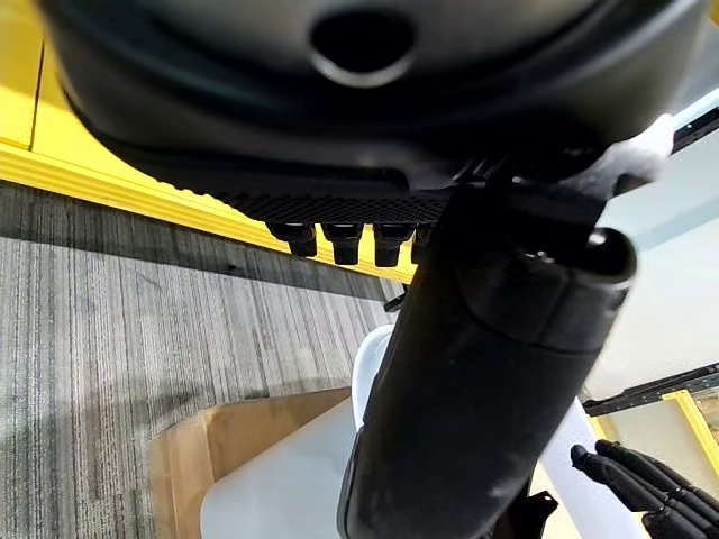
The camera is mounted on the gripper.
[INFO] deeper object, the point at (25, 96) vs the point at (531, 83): The point at (25, 96).
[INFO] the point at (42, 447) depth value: 0.386 m.
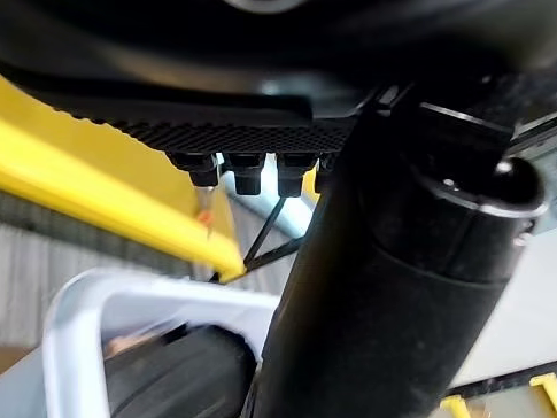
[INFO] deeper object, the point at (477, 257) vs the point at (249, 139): The point at (249, 139).
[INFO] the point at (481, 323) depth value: 0.071 m.
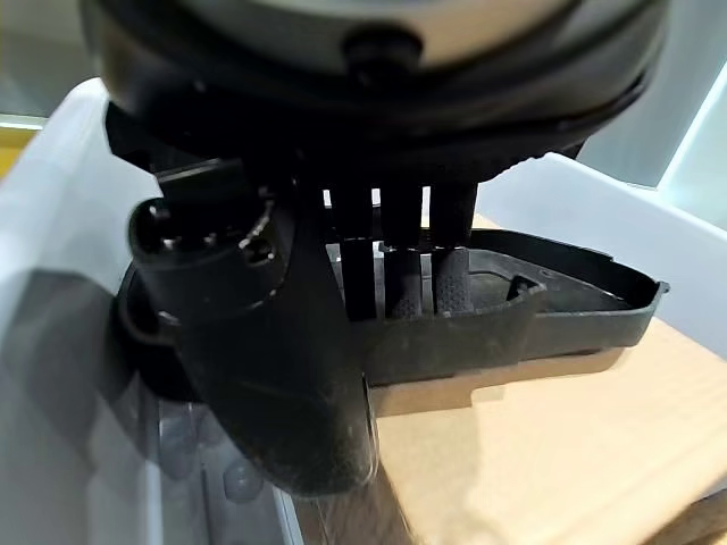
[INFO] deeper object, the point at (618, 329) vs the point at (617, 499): The point at (618, 329).
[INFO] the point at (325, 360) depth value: 0.069 m.
